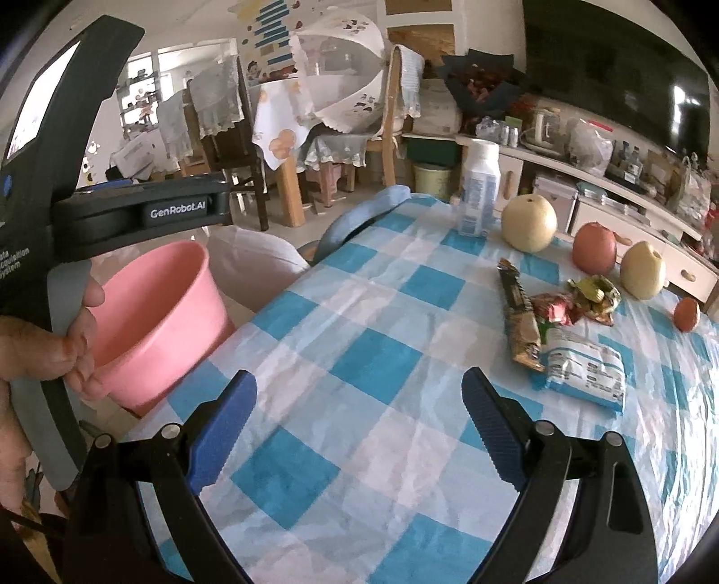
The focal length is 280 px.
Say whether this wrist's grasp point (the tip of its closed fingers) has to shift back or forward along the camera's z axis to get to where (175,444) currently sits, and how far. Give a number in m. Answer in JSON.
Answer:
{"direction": "back", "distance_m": 0.071}

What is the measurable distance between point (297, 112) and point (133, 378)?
1209 millimetres

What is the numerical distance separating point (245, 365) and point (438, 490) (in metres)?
0.18

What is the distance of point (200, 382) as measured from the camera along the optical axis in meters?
0.20

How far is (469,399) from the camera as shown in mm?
101

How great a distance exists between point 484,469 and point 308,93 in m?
1.27

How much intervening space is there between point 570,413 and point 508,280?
0.15m

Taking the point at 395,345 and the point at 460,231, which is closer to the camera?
the point at 395,345

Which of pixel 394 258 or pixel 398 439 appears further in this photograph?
pixel 394 258

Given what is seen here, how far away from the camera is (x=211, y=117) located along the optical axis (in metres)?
0.95

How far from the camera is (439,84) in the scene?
3.603ft

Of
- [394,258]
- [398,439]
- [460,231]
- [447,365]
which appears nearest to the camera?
[398,439]

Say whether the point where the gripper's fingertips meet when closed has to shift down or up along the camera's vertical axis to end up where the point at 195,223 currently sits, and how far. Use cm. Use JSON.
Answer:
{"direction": "up", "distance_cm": 6.8}

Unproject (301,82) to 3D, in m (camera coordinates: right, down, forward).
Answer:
(-0.250, -0.897, 0.877)

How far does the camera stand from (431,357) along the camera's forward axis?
0.21 m

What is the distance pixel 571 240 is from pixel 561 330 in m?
1.18

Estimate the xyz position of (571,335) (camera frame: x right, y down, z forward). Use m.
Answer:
(0.184, 0.034, 0.191)

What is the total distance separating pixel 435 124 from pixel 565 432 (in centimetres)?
149.3

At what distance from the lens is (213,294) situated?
248 millimetres

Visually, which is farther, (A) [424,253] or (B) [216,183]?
(A) [424,253]

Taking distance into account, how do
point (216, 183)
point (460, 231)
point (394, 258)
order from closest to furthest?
point (216, 183), point (394, 258), point (460, 231)

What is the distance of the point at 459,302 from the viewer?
263mm

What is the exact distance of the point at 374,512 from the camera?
0.420 ft

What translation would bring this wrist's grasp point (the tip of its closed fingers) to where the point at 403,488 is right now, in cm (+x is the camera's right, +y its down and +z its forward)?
(2.5, 8.0, 1.0)

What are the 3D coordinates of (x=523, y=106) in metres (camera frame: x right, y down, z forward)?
(0.808, -0.953, 0.956)

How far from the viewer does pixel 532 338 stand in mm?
196

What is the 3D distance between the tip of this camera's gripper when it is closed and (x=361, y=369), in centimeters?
8.3
